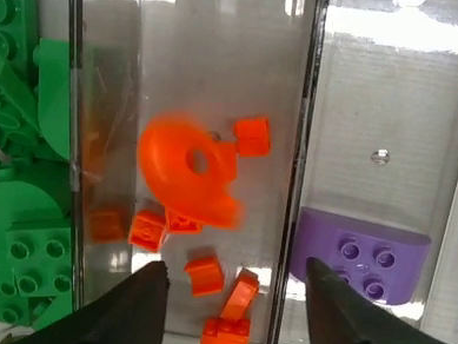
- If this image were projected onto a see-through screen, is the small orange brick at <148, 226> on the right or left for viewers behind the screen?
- Right.
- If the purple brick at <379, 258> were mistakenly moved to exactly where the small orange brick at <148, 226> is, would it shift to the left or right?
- Left.
